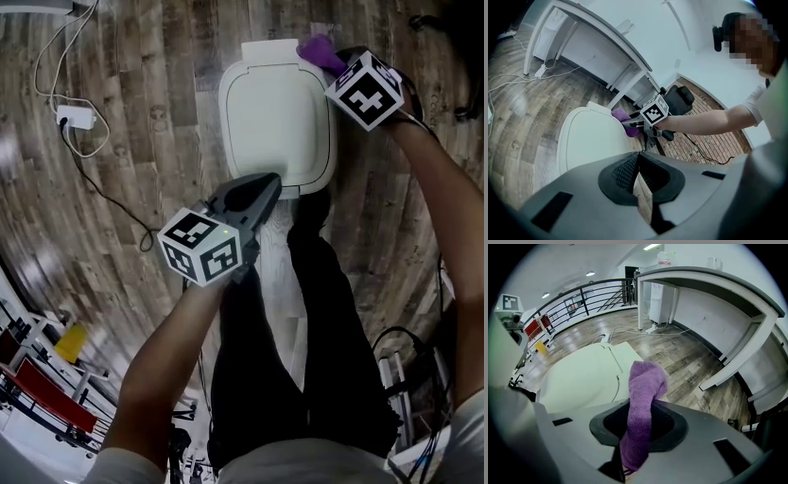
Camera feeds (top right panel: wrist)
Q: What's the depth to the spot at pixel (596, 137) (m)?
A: About 0.168 m from the camera.
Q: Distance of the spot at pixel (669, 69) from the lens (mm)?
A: It's 1371 mm away.
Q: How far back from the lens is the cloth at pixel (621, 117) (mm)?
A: That's 306 mm.
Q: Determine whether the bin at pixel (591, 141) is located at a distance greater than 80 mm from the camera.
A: Yes
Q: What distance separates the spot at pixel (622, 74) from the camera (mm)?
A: It's about 1214 mm away.
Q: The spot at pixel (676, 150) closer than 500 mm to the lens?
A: No
